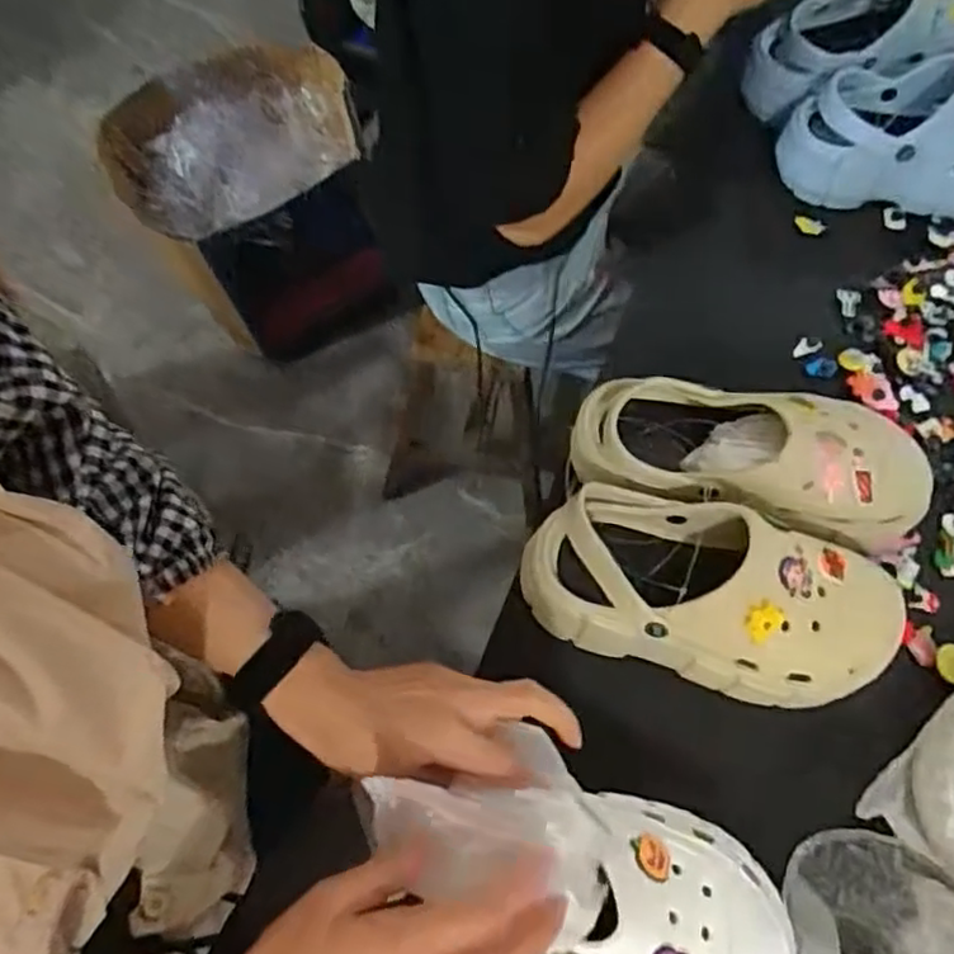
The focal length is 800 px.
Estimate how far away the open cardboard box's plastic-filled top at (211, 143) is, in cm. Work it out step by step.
Opposite edges: (110, 181), (343, 84)
Real span: about 41.5 cm
Span in pixels = sqrt((343 - 110)^2 + (181 - 84)^2) = 252 px
Depth = focal length * real span / span in pixels = 800 * 41.5 / 252 = 131.7 cm
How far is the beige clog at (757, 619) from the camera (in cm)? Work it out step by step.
Opposite edges: (529, 537), (896, 655)
Real span: about 27.7 cm
Span in pixels = sqrt((896 - 529)^2 + (655 - 537)^2) = 386 px
Depth = focal length * real span / span in pixels = 800 * 27.7 / 386 = 57.4 cm
